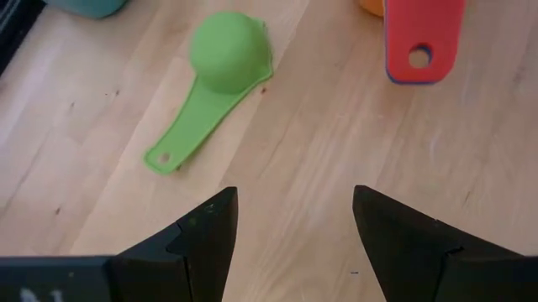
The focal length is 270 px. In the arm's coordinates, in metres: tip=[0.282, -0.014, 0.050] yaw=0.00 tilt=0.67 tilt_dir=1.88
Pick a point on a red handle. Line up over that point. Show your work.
Red handle: pixel (418, 42)
Where the gripper would land: (311, 212)
Offset right in the image ≈ 0.058 m
Offset up in the image ≈ 0.073 m
Image right, in the arm's axes = (cos(yaw), sin(yaw)) = (cos(0.00), sin(0.00)) = (1.000, 0.000)
Image up, in the arm's axes = (-sin(yaw), cos(yaw)) = (0.000, 1.000)
Move = offset right · image right + offset up · image up = 0.058 · (1.000, 0.000) + 0.073 · (0.000, 1.000) = (0.058, 0.073) m
Goal = tip + move = (0.282, -0.014) + (0.058, 0.073) = (0.340, 0.059) m
Length of the move = √(0.058² + 0.073²) = 0.093 m
Lined up before the move (within 0.02 m)? 0.093 ≥ 0.02, so no
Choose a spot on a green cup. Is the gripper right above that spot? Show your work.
Green cup: pixel (220, 71)
Where the gripper would land: (311, 212)
Offset right in the image ≈ -0.056 m
Offset up in the image ≈ 0.095 m
Image right, in the arm's axes = (cos(yaw), sin(yaw)) = (cos(0.00), sin(0.00)) = (1.000, 0.000)
Image up, in the arm's axes = (-sin(yaw), cos(yaw)) = (0.000, 1.000)
Move = offset right · image right + offset up · image up = -0.056 · (1.000, 0.000) + 0.095 · (0.000, 1.000) = (-0.056, 0.095) m
Goal = tip + move = (0.282, -0.014) + (-0.056, 0.095) = (0.226, 0.081) m
Length of the move = √((-0.056)² + 0.095²) = 0.110 m
Lined up (within 0.02 m)? 0.110 ≥ 0.02, so no
